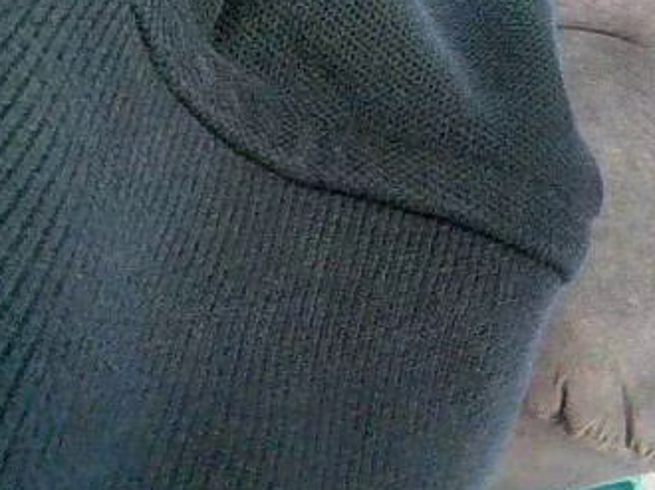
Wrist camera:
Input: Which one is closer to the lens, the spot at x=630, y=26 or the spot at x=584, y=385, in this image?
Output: the spot at x=584, y=385
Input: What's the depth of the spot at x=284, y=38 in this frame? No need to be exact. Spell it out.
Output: nine centimetres
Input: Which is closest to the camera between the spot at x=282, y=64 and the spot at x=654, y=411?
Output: the spot at x=282, y=64
